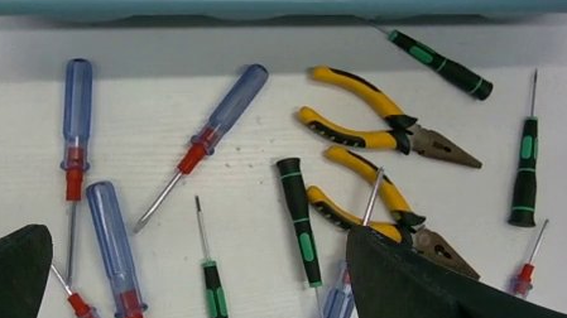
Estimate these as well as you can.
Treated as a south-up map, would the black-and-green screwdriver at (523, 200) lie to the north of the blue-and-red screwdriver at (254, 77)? yes
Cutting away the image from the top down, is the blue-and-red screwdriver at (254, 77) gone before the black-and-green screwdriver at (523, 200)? yes
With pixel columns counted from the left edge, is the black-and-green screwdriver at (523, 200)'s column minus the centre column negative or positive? positive
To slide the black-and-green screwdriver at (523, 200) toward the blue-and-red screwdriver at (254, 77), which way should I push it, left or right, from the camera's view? left
